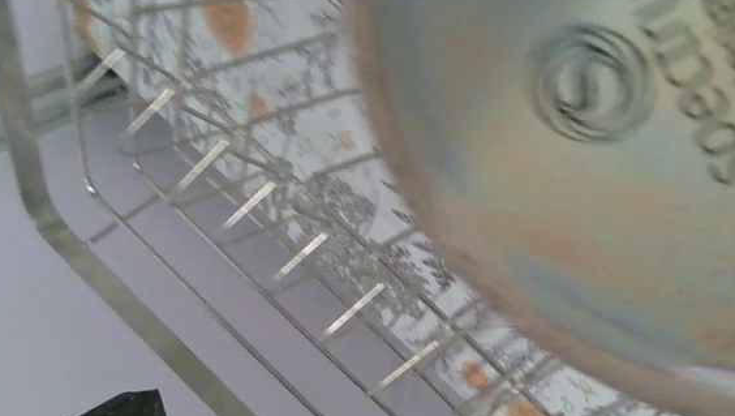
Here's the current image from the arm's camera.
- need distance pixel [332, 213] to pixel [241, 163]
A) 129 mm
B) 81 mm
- B)
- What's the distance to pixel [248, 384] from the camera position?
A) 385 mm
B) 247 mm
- A)
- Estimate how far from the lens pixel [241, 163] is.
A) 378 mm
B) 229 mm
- A)
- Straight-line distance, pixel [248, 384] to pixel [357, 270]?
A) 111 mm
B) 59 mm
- A)
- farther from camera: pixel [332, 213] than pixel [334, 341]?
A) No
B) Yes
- A)
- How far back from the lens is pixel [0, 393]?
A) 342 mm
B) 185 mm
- A)
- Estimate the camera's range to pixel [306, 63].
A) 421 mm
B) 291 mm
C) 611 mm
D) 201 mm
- B)
